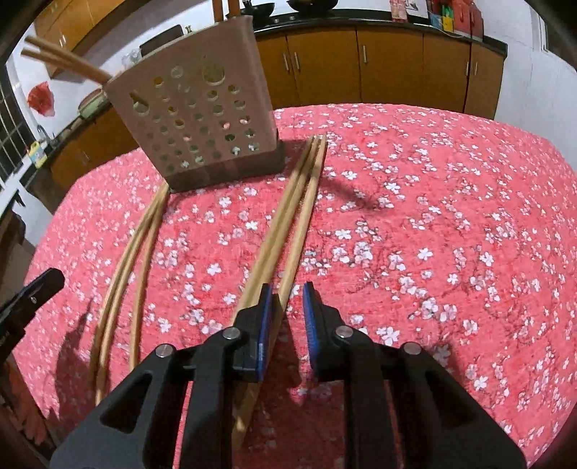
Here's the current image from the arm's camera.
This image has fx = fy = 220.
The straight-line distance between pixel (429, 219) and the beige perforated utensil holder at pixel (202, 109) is 7.5 inches.
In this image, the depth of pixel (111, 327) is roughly 5.2 inches.
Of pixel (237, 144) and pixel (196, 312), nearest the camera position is pixel (196, 312).
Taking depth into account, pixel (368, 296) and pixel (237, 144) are 6.1 inches apart.
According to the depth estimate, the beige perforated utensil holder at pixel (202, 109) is 5.7 inches from the camera.
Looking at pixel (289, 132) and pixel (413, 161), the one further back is pixel (289, 132).
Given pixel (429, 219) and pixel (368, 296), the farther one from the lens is pixel (429, 219).
